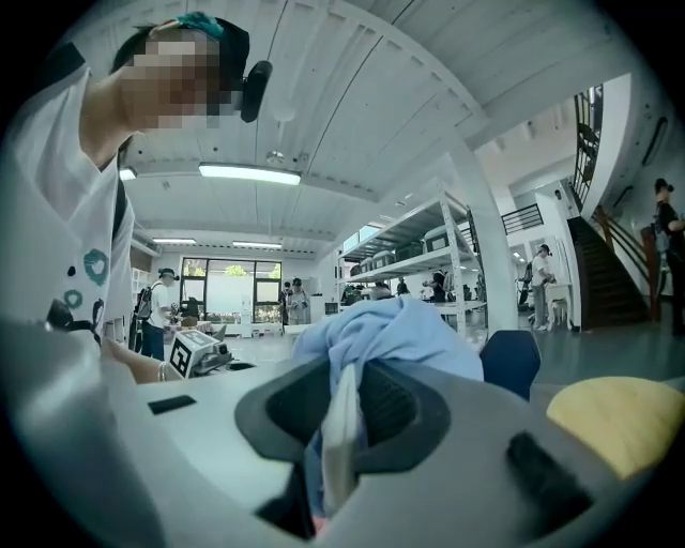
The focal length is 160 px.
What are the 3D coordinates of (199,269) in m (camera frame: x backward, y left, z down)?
(-4.256, 4.763, -0.195)

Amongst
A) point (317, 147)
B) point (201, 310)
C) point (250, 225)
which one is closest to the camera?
point (317, 147)

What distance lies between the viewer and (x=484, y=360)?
0.85m

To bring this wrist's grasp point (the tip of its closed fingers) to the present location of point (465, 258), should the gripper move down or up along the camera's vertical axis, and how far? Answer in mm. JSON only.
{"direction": "up", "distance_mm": 203}

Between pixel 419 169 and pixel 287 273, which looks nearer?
pixel 419 169

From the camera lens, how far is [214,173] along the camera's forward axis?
135.2cm

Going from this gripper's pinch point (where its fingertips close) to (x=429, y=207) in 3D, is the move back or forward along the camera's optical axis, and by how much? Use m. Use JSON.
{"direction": "forward", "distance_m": 1.096}

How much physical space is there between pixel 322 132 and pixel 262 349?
4445 millimetres

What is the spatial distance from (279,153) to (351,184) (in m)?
1.32

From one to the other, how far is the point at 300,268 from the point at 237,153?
4.06 meters

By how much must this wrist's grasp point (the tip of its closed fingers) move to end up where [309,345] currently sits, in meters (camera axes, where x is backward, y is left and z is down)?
(-0.004, 0.018, -0.002)

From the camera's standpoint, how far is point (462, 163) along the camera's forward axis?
121.3cm

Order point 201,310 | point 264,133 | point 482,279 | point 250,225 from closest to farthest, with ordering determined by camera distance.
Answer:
point 482,279 < point 264,133 < point 250,225 < point 201,310

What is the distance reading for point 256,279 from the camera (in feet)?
16.06

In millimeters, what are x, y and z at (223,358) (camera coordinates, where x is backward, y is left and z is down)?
(-240, 227, 155)

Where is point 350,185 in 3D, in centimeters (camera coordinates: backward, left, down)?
(-240.0, -9.8, -144.1)

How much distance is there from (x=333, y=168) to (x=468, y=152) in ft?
5.50

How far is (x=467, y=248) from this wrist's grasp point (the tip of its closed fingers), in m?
1.48

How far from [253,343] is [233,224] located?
10.581 feet

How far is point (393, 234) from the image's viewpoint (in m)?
1.83

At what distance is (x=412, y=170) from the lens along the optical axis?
1851 mm

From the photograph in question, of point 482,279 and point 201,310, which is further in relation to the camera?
point 201,310

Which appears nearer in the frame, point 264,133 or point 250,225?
point 264,133

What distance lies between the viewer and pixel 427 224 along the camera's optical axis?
5.052 feet

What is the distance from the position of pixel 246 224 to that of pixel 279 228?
31.71 inches

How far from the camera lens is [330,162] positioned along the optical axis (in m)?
1.91

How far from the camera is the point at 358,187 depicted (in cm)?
245.8
